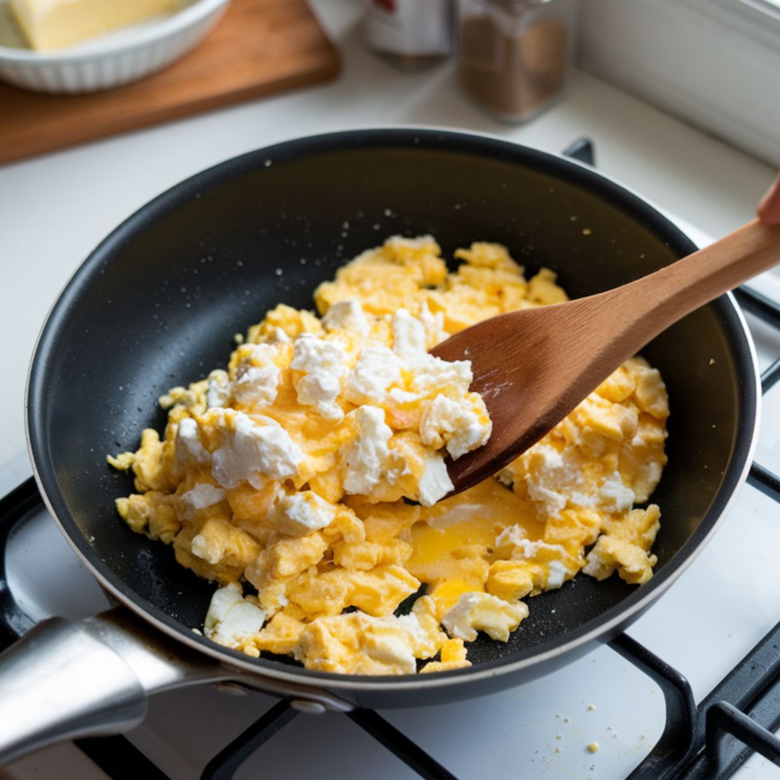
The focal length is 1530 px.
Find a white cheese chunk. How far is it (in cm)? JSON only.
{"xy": [255, 452], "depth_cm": 52.7}
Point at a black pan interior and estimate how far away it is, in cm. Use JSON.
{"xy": [301, 244], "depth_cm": 64.1}
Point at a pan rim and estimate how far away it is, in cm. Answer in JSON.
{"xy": [451, 677], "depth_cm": 45.6}
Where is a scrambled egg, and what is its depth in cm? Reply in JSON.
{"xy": [377, 443], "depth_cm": 53.3}
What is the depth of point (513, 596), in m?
0.535
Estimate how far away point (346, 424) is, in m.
0.549
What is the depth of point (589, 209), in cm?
59.4
